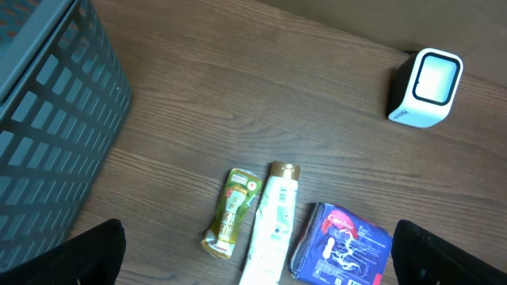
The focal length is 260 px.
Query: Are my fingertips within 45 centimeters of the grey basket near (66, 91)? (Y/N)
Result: Y
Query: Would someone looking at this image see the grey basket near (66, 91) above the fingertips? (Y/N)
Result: Y
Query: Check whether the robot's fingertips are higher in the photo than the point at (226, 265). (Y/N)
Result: Y
